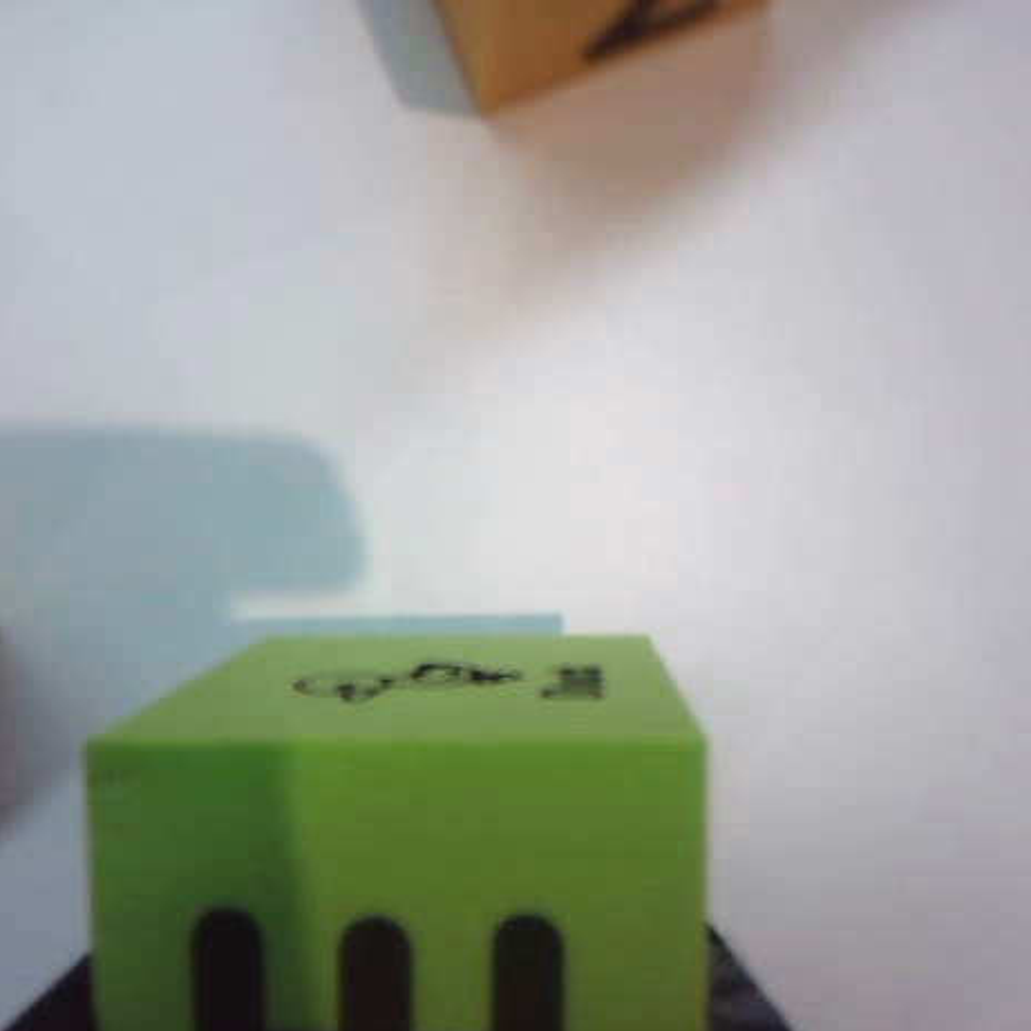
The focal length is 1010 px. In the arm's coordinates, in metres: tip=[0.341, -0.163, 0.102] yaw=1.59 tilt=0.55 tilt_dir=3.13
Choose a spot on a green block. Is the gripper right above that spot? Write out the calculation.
Green block: at (446, 788)
Where the gripper would land: (418, 945)
Error right in the picture ≈ 0.002 m
Error up in the picture ≈ 0.018 m
Picture right, in the arm's axes = (cos(yaw), sin(yaw)) = (cos(1.59), sin(1.59)) = (-0.019, 1.000)
Picture up, in the arm's axes = (-sin(yaw), cos(yaw)) = (-1.000, -0.019)
Move = error right · picture right + error up · picture up = 0.002 · (-0.019, 1.000) + 0.018 · (-1.000, -0.019) = (-0.018, 0.002) m
New position = tip + move = (0.341, -0.163) + (-0.018, 0.002) = (0.323, -0.161) m
Length of the move = √((-0.018)² + 0.002²) = 0.018 m
Lined up (within 0.02 m)? 0.018 < 0.02, so yes
